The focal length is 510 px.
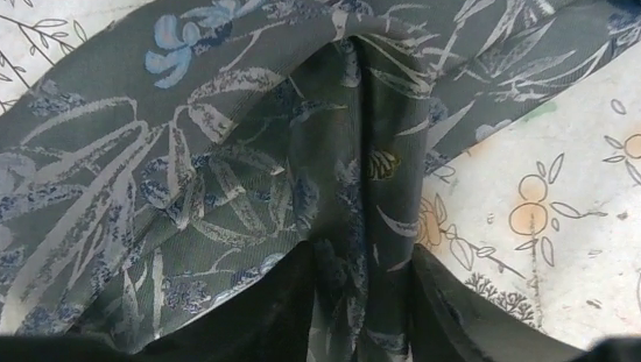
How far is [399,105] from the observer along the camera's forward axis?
0.401ft

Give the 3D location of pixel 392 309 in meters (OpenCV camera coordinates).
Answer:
(0.020, 0.035, 0.134)

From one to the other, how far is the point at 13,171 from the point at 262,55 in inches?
2.22

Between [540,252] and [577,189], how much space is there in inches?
0.94

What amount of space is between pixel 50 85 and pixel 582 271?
16.1cm

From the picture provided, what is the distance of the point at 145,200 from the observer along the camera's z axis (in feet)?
0.34

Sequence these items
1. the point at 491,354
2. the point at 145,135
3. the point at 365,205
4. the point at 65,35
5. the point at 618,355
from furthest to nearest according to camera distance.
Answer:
the point at 65,35 > the point at 365,205 > the point at 145,135 > the point at 491,354 > the point at 618,355

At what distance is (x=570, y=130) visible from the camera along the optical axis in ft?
0.51

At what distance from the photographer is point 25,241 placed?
106 millimetres

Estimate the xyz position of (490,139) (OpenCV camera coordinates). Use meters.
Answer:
(0.053, -0.013, 0.155)

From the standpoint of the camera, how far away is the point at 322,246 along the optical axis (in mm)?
141

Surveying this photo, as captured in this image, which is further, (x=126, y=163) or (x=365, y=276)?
(x=365, y=276)

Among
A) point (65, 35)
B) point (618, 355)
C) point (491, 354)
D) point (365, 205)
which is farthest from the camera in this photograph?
point (65, 35)

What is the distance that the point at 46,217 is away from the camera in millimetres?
106

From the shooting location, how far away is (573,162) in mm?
155

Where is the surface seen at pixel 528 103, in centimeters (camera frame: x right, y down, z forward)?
(6.2, -2.3, 14.5)

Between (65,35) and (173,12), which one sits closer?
(173,12)

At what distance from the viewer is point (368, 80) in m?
0.12

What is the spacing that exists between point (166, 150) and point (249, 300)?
34 mm

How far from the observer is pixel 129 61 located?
4.22 inches

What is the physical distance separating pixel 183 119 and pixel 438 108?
3.03 inches

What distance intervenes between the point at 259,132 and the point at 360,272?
0.05 m

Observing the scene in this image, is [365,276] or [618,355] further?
[365,276]
